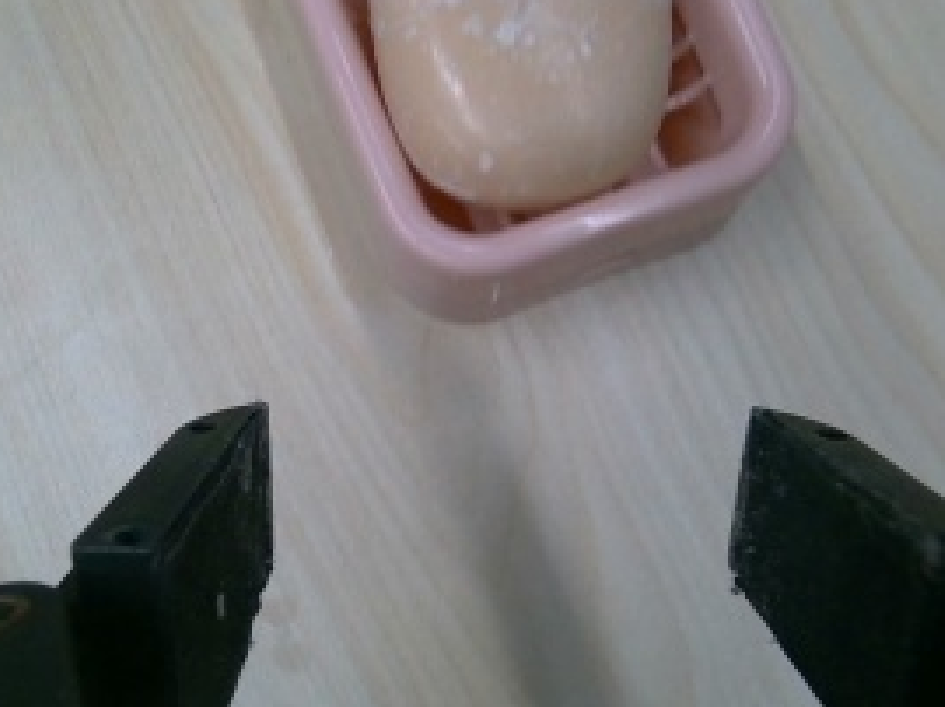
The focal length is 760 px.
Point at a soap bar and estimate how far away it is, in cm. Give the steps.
Pixel: (526, 61)
Opposite edges: (383, 94), (666, 94)
Apparent size = 666 - 383 = 283 px
True size ~ 5.3 cm
Distance = focal length * true size / apparent size = 760 * 5.3 / 283 = 14.2 cm
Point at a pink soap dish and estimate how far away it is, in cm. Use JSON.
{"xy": [474, 260], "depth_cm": 14.2}
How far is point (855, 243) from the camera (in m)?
0.176
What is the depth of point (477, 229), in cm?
14.8
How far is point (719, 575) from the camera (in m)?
0.167
